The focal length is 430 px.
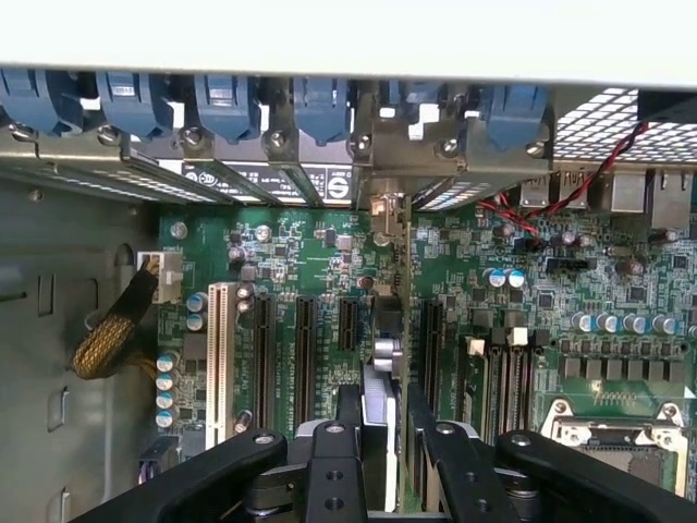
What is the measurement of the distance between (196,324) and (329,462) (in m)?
0.140

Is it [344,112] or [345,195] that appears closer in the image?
[344,112]

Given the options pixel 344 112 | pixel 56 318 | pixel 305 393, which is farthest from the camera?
pixel 305 393

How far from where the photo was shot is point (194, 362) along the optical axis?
0.214m

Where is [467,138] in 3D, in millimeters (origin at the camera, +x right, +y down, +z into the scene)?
(28, -30, 100)

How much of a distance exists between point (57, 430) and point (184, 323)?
2.81 inches

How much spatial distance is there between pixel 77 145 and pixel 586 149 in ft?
0.541

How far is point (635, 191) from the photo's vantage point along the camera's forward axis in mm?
183

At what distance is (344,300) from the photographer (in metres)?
0.208

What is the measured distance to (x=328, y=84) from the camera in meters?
0.087

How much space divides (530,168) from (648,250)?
0.506ft

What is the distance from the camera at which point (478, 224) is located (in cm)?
21.2

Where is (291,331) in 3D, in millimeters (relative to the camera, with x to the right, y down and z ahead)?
(-28, 33, 214)

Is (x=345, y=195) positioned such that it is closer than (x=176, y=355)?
Yes

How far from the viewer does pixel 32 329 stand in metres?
0.141

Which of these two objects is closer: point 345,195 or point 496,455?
point 496,455

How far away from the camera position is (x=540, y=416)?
0.215 metres

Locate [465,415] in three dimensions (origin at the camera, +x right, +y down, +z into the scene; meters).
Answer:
(0.059, 0.074, 0.213)

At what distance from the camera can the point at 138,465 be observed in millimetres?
209

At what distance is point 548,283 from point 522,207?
0.137 feet

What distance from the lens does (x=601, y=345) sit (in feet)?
0.698

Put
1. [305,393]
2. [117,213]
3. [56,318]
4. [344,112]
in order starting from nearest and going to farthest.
[344,112] → [56,318] → [117,213] → [305,393]

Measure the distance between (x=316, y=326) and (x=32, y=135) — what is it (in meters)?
0.141
